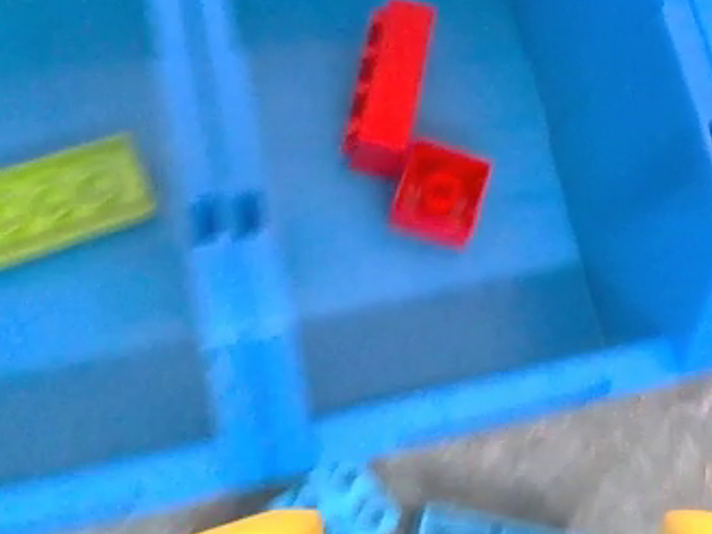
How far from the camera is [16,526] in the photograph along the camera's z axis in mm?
256

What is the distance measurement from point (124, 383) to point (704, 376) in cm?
22.9

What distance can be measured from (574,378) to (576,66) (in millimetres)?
125

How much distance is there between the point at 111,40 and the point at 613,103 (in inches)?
7.79

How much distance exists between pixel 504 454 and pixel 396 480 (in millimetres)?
43

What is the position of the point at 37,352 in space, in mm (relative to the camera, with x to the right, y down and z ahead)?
(-110, 30, 320)

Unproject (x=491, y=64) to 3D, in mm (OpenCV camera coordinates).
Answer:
(60, -89, 367)

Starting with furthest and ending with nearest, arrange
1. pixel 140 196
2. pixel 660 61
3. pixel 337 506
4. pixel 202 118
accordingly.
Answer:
pixel 140 196 → pixel 337 506 → pixel 660 61 → pixel 202 118

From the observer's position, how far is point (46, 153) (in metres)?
0.34

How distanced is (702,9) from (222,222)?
163 mm

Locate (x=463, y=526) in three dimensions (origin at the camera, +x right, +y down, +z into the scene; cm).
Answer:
(3.9, 9.2, 30.3)

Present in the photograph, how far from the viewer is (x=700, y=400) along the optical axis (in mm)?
342

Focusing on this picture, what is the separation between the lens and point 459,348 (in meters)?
0.34

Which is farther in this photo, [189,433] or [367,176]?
[367,176]

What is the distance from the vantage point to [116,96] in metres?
0.34

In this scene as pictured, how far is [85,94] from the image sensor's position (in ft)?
1.13

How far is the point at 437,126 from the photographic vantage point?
1.174 feet

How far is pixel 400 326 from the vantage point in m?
0.33

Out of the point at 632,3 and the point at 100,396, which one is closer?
the point at 632,3

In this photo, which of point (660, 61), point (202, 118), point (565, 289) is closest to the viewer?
point (202, 118)

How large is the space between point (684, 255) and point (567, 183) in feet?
0.29

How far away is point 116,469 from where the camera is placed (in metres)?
0.26

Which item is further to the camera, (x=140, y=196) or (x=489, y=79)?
(x=489, y=79)
